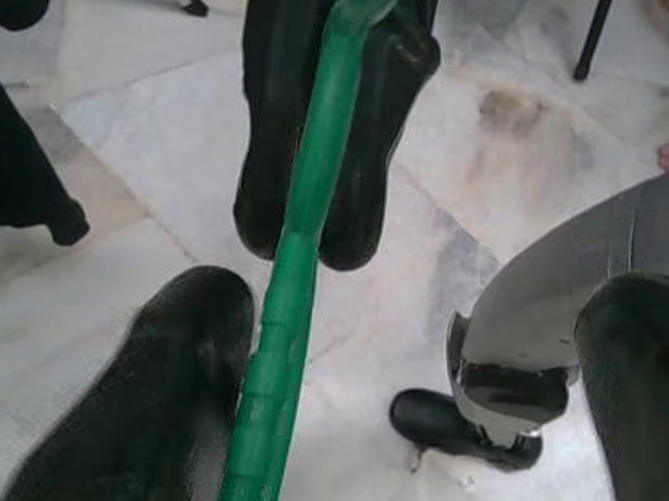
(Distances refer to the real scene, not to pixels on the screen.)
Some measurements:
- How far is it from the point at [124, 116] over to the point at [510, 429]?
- 73.2 cm
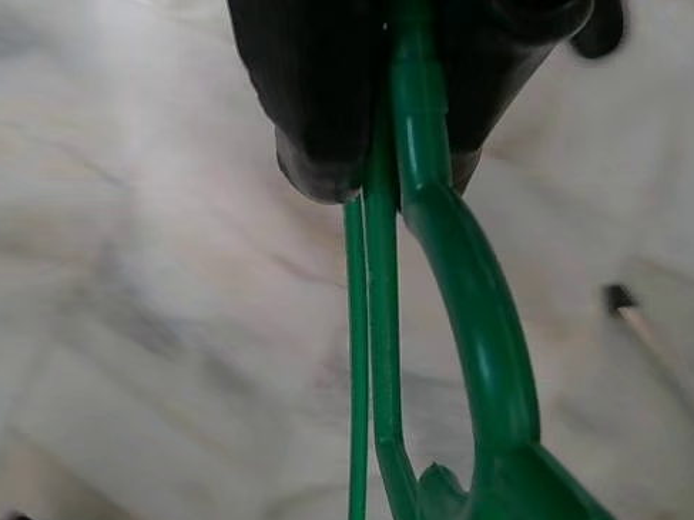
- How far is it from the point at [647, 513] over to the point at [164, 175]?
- 76.2 cm
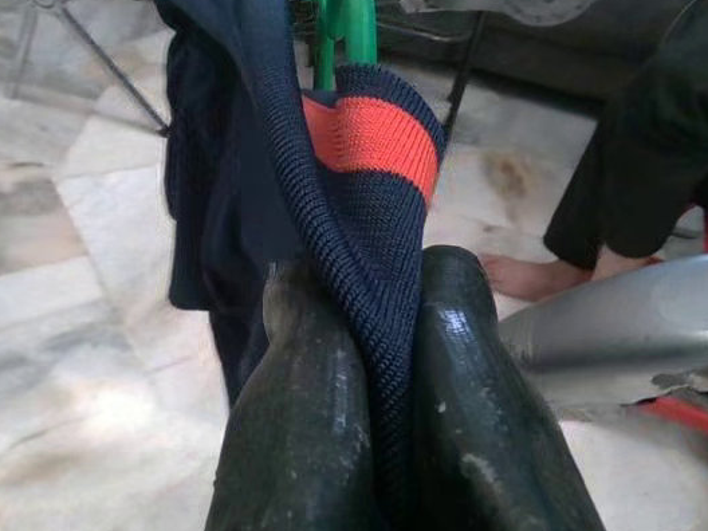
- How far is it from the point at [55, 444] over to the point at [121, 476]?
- 12.1 cm
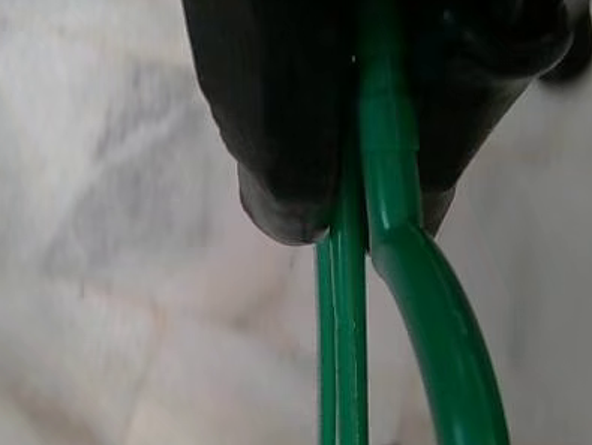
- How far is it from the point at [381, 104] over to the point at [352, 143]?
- 0.6 cm
